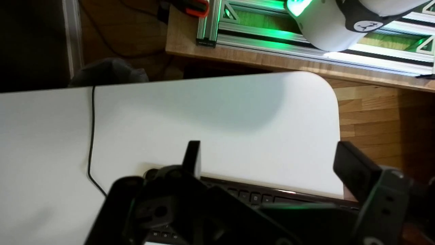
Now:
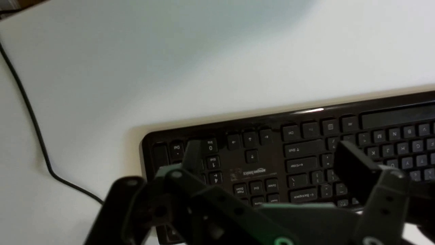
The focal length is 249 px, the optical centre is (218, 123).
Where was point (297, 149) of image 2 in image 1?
hidden
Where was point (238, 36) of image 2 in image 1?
[219, 131]
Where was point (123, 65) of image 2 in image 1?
[152, 127]
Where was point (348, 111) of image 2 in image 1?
[268, 192]
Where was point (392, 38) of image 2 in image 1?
[303, 159]
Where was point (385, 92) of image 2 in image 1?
[293, 187]
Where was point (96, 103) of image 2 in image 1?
[129, 142]
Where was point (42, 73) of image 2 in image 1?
[108, 117]
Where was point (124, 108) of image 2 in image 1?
[144, 150]
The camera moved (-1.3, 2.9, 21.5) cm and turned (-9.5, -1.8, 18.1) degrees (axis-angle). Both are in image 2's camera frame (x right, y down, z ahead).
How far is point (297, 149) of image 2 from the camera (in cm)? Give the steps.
Same point in image 1: hidden, so can't triangulate
Depth ~ 29.1 cm
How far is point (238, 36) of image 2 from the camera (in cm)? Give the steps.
Same point in image 1: (219, 131)
Lens distortion: small
Without the rotation = (219, 131) rotated by (9.5, 1.8, -18.1) degrees = (223, 88)
Parallax in y = 88 - 36 = 52 px
Pixels from centre = 88 - 123 = -35 px
Depth = (focal length * move down - pixels from centre * move ahead) / parallax = (249 * 2.9 - (-35) * 21.5) / 52 = (722.1 - (-752.5)) / 52 = 1474.6 / 52 = 28.4 cm
